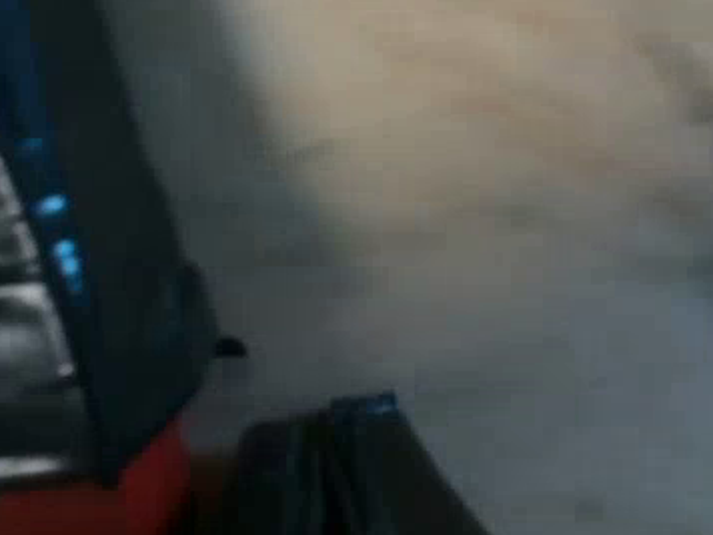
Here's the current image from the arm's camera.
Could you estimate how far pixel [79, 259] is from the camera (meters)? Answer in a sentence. The z-distance from the camera to pixel [79, 259] is 0.083 m.
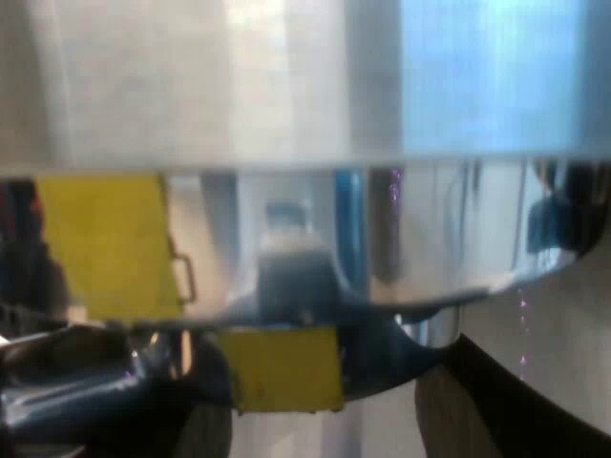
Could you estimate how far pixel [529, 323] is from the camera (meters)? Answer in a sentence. The z-distance from the camera to pixel [529, 323] is 0.159 m.
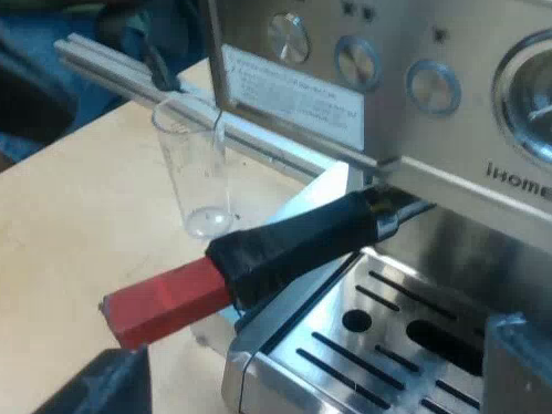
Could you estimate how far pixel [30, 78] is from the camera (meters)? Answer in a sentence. The z-distance from the camera to pixel [30, 78] is 0.263 m.
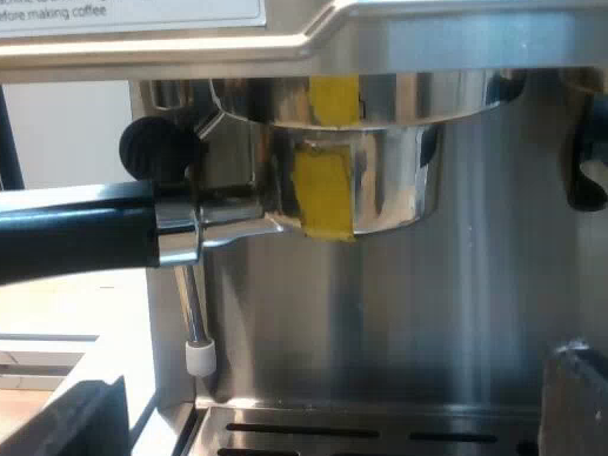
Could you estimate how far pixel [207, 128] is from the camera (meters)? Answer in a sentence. The z-distance from the camera to pixel [207, 128] is 0.293 m.
